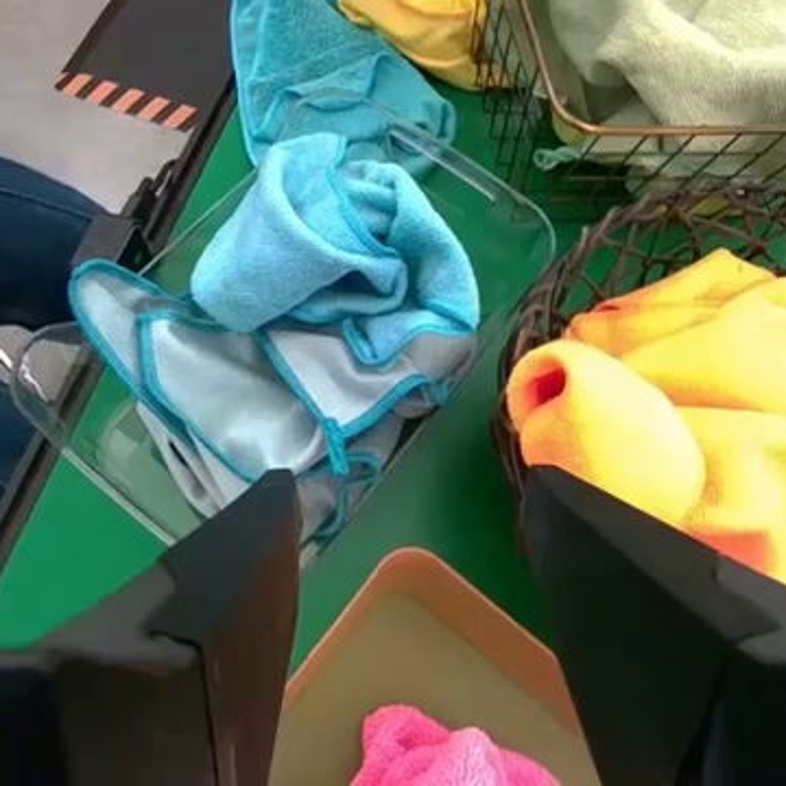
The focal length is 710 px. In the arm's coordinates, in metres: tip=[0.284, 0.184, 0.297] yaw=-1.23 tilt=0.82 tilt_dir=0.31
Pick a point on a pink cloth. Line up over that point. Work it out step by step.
Pink cloth: pixel (418, 754)
Spot straight below the gripper: (340, 673)
Offset right in the picture ≈ 0.036 m
Offset up in the picture ≈ -0.038 m
Picture right, in the arm's axes = (cos(yaw), sin(yaw)) = (cos(-1.23), sin(-1.23)) = (0.334, -0.942)
Picture up, in the arm's axes = (-sin(yaw), cos(yaw)) = (0.942, 0.334)
Move = offset right * picture right + offset up * picture up = 0.036 * (0.334, -0.942) + (-0.038) * (0.942, 0.334) = (-0.024, -0.047) m
Target = tip + move = (0.284, 0.184) + (-0.024, -0.047) = (0.260, 0.137) m
Distance to move = sqrt((-0.024)^2 + (-0.047)^2) = 0.053 m
Already lined up (within 0.02 m)? 0.053 >= 0.02, so no
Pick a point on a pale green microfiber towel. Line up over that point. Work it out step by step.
Pale green microfiber towel: pixel (684, 62)
Spot straight below the gripper: (340, 673)
Offset right in the picture ≈ 0.197 m
Offset up in the picture ≈ 0.321 m
Picture right, in the arm's axes = (cos(yaw), sin(yaw)) = (cos(-1.23), sin(-1.23)) = (0.334, -0.942)
Picture up, in the arm's axes = (-sin(yaw), cos(yaw)) = (0.942, 0.334)
Move = offset right * picture right + offset up * picture up = 0.197 * (0.334, -0.942) + 0.321 * (0.942, 0.334) = (0.368, -0.078) m
Target = tip + move = (0.284, 0.184) + (0.368, -0.078) = (0.652, 0.106) m
Distance to move = sqrt(0.368^2 + (-0.078)^2) = 0.376 m
Already lined up (within 0.02 m)? 0.376 >= 0.02, so no
